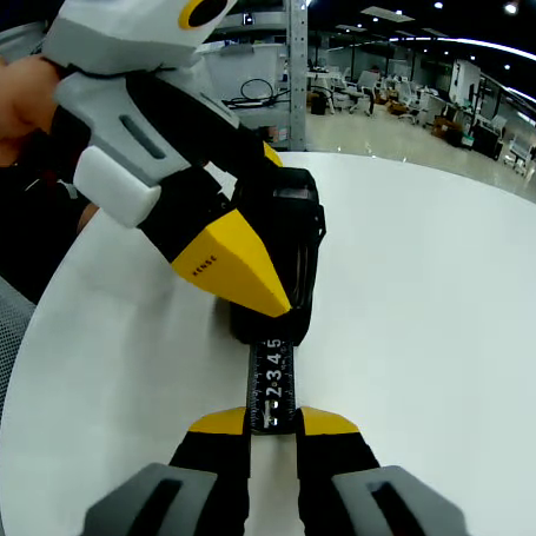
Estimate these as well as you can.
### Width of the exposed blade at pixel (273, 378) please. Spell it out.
twenty-three millimetres

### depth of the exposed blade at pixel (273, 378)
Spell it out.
one hundred twenty-one millimetres

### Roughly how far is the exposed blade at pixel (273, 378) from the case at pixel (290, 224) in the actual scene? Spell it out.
seventy-six millimetres

